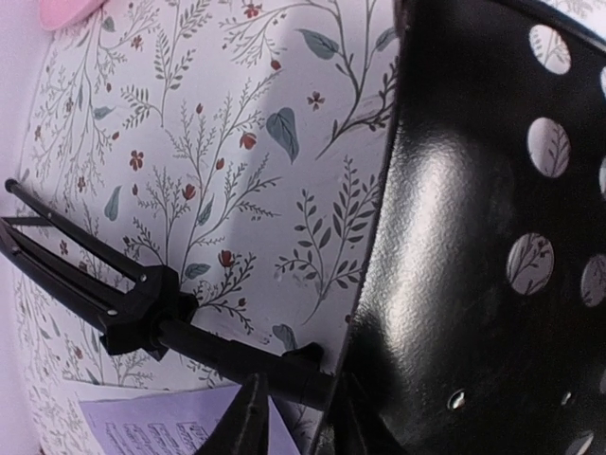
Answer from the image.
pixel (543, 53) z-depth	13.6 cm
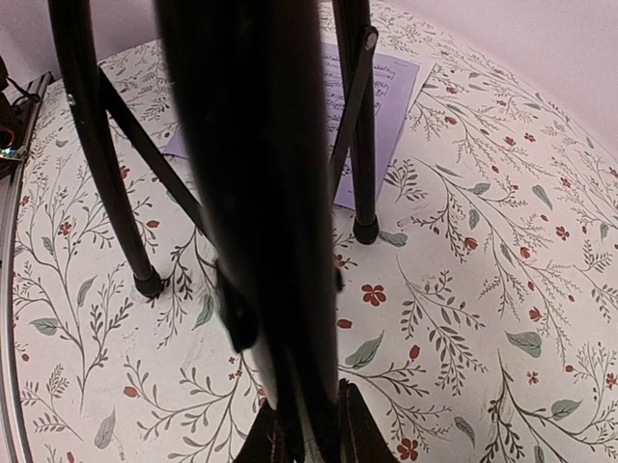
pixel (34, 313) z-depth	19.5 cm
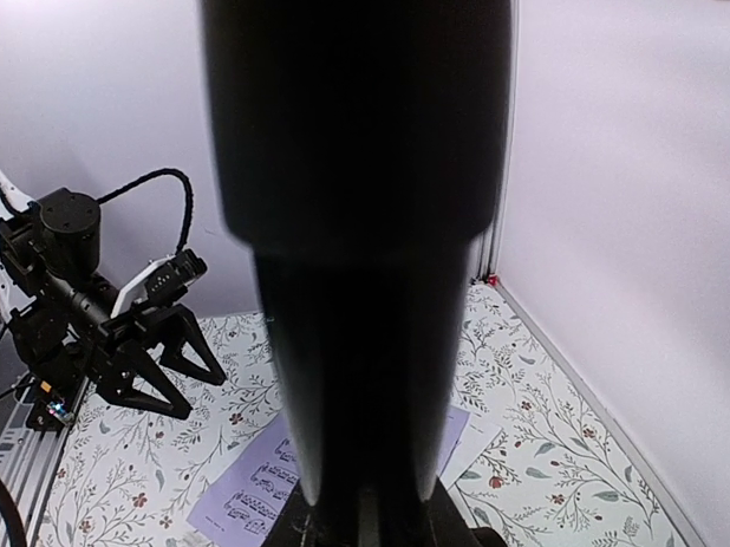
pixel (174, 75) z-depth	52.6 cm
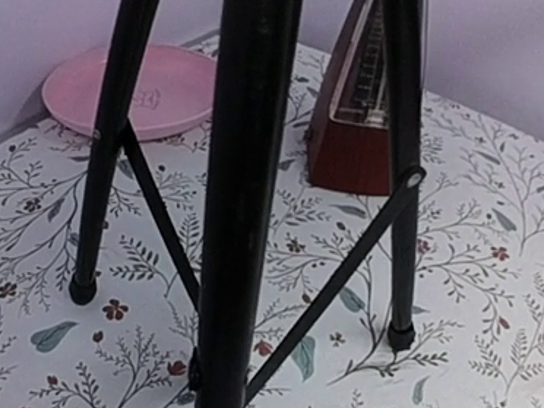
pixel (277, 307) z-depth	33.2 cm
